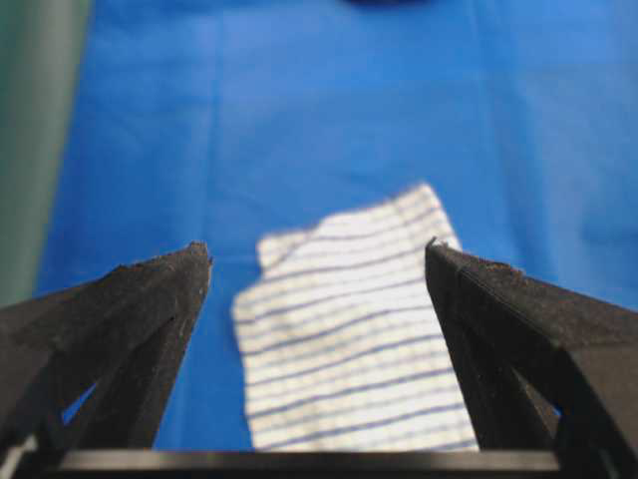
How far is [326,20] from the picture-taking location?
0.676 m

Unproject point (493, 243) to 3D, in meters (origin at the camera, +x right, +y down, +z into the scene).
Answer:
(0.155, 0.007, 0.527)

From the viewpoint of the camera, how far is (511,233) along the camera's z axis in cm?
53.0

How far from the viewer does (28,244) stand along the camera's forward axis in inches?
23.02

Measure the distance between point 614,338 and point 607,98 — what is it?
0.559 metres

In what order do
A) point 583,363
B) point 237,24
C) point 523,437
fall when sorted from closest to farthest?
point 583,363
point 523,437
point 237,24

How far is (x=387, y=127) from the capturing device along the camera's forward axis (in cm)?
60.2

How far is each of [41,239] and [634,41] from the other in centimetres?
59.7

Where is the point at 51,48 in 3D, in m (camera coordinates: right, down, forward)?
(-0.257, -0.187, 0.633)

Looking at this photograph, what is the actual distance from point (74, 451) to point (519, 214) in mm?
493

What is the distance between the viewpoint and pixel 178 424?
0.487 m

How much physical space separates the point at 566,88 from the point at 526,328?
1.827ft

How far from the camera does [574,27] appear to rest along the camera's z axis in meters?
0.625

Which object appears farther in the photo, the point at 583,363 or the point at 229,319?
the point at 229,319

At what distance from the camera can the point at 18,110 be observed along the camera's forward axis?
1.901ft

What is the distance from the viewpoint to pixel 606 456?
8.4 centimetres

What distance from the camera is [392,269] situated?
52.7cm

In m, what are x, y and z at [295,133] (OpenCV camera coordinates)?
(-0.012, -0.099, 0.615)

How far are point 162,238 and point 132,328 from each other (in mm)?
473

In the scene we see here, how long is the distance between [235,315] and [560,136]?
330 millimetres

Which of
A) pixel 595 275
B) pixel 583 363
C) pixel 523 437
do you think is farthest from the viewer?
pixel 595 275

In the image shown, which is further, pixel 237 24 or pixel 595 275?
pixel 237 24

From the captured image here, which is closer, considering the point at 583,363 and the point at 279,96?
the point at 583,363
